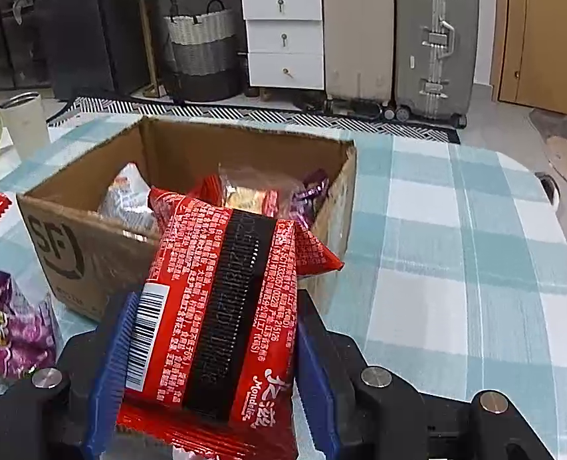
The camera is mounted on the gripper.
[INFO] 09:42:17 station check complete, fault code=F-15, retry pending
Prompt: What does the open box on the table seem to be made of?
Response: It seems to be made of brown cardboard.

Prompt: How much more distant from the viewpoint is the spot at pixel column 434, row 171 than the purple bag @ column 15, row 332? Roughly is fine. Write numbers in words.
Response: two hundred seventy-one millimetres

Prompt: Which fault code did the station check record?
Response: The station check recorded fault code F-15.

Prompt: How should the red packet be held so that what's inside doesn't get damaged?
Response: Grip it gently by its sides without squeezing hard, as the contents could get crushed.

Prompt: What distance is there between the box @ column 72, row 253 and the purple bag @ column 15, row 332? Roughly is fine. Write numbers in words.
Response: seventy-one millimetres

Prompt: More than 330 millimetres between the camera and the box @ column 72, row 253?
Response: no

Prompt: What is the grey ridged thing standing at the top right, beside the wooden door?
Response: A suitcase

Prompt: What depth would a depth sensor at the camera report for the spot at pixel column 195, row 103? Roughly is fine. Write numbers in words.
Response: two thousand one hundred twelve millimetres

